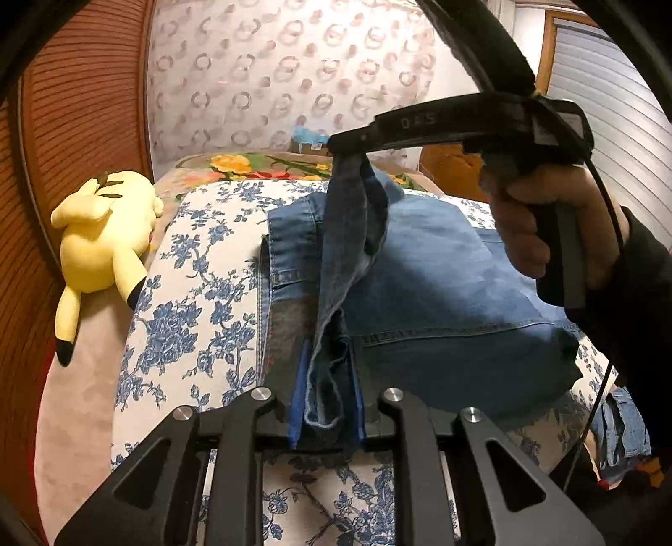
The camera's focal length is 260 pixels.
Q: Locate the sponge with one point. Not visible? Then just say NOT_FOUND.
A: NOT_FOUND
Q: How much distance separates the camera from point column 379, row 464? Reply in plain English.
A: Seen from the camera, point column 379, row 464 lies at a depth of 5.0in.
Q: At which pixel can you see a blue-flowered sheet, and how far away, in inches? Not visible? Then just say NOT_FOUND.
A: column 189, row 315, 7.3in
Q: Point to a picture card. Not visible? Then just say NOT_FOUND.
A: NOT_FOUND
